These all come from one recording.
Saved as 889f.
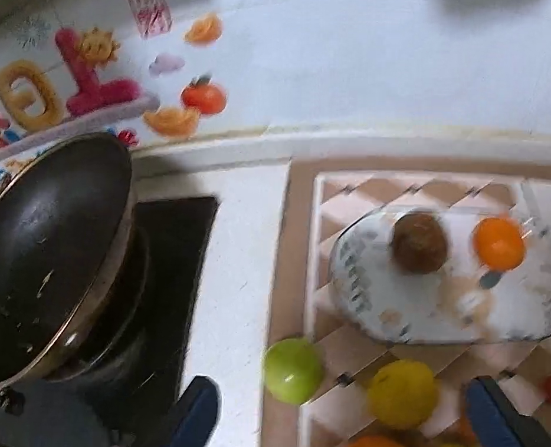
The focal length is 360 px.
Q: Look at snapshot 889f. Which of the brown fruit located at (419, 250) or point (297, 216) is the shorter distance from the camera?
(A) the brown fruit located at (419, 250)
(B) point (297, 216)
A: (A) the brown fruit located at (419, 250)
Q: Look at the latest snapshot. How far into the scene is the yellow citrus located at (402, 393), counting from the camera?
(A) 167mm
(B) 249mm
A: (B) 249mm
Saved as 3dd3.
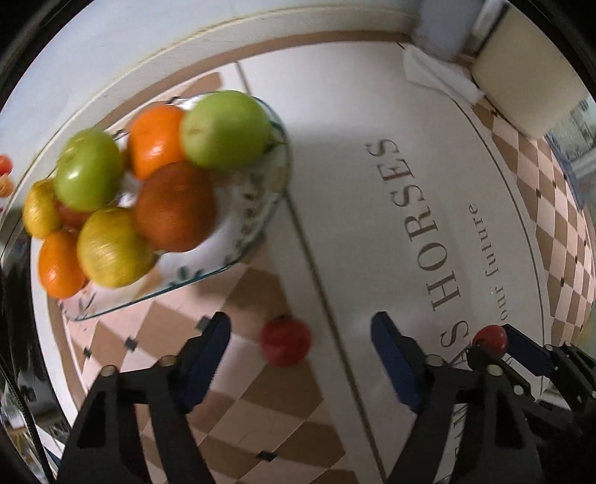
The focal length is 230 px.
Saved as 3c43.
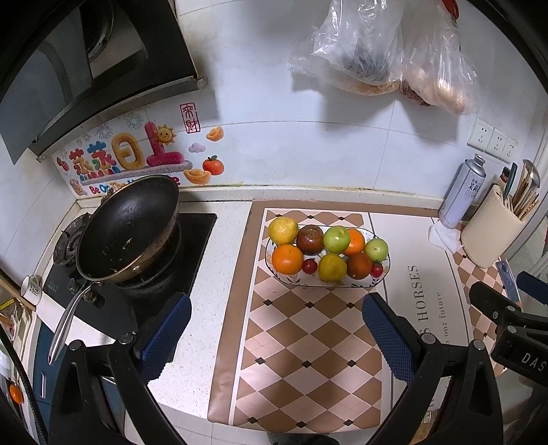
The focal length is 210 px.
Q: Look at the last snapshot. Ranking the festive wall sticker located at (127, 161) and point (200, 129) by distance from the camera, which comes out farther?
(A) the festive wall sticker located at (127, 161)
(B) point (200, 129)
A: (A) the festive wall sticker located at (127, 161)
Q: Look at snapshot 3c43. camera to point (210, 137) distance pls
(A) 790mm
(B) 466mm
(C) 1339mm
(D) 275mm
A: (B) 466mm
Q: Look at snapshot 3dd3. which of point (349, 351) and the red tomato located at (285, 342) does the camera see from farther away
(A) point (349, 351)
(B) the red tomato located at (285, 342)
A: (A) point (349, 351)
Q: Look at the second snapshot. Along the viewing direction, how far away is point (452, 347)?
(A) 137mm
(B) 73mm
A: (A) 137mm
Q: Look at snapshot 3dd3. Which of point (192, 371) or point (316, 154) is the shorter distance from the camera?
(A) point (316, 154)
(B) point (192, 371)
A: (B) point (192, 371)
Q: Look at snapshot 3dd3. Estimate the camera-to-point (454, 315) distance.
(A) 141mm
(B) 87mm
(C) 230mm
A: (A) 141mm
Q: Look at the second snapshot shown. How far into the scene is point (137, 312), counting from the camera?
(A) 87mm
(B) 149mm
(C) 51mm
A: (B) 149mm
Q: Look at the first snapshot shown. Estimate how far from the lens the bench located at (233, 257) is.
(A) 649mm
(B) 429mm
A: (B) 429mm
